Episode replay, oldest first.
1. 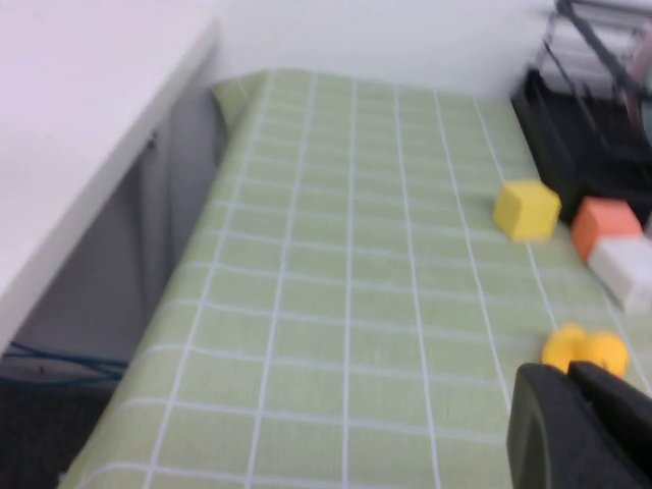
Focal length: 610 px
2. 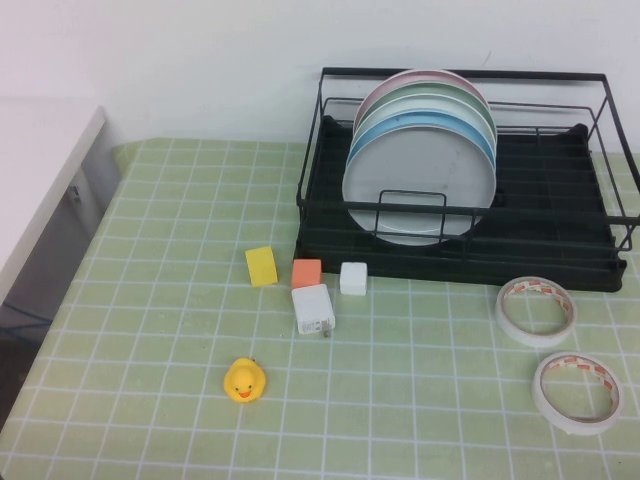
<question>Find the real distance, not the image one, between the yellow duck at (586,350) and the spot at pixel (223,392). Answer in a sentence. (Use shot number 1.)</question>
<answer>Between the yellow duck at (586,350) and the spot at pixel (223,392), the distance is 0.212 metres.</answer>
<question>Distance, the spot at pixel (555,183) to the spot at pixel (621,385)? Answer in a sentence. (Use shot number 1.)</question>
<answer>Between the spot at pixel (555,183) and the spot at pixel (621,385), the distance is 0.498 metres.</answer>
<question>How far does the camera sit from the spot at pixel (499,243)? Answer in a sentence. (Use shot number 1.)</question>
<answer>Looking through the camera, the spot at pixel (499,243) is about 0.502 metres away.</answer>
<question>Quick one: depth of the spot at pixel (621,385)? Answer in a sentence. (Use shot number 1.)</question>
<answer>Measured from the camera, the spot at pixel (621,385) is 0.101 metres away.</answer>
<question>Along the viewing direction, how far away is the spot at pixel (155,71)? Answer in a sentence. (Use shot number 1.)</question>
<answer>The spot at pixel (155,71) lies at roughly 0.612 metres from the camera.</answer>
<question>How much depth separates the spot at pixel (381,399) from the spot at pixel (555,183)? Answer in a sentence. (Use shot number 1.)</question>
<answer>The depth of the spot at pixel (555,183) exceeds that of the spot at pixel (381,399) by 0.205 metres.</answer>
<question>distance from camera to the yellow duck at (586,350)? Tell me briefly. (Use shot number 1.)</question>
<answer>The yellow duck at (586,350) sits 0.364 metres from the camera.</answer>
